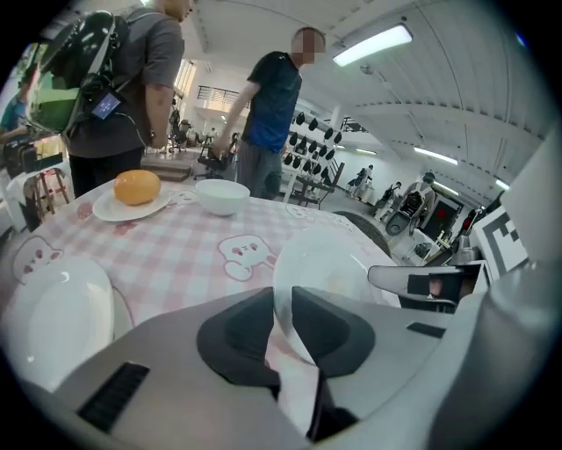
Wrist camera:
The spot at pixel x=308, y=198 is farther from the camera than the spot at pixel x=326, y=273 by 82.5in.
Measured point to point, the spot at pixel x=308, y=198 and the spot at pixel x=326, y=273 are 86.5in apart.
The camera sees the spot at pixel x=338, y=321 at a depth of 2.5in.
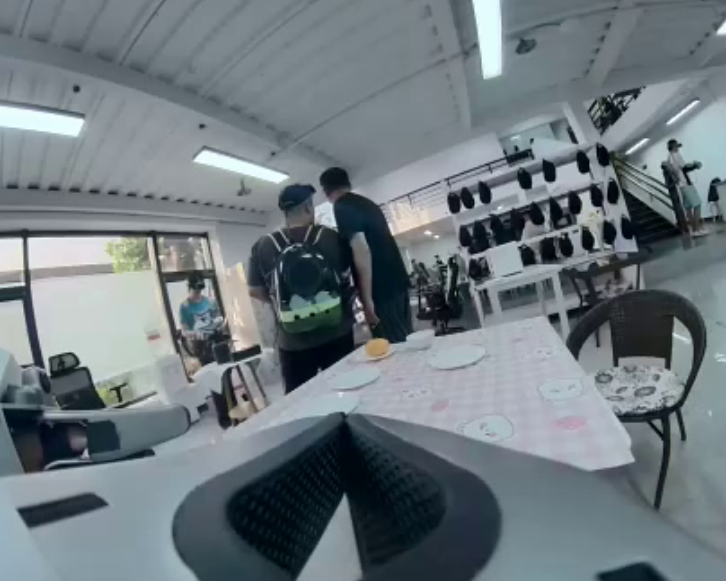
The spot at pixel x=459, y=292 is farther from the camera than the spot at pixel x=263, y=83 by 66.8in.
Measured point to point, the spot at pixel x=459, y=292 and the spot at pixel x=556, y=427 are 137.3in apart.
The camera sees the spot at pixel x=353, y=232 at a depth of 58.6in.
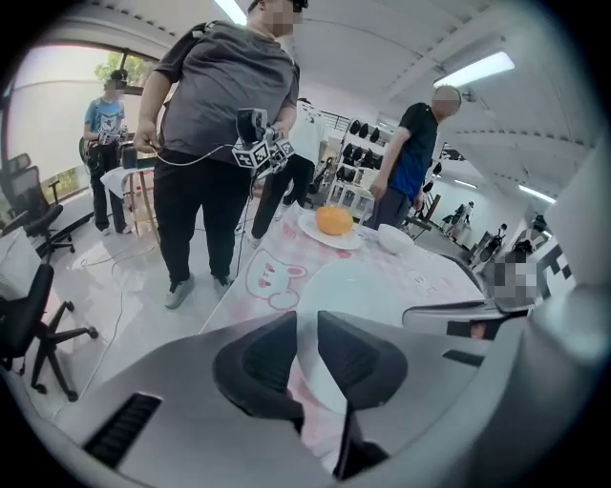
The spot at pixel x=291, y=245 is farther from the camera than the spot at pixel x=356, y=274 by 4.6in.
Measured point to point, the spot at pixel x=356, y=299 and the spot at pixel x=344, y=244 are 7.2in apart.
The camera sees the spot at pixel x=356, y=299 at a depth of 5.4in.
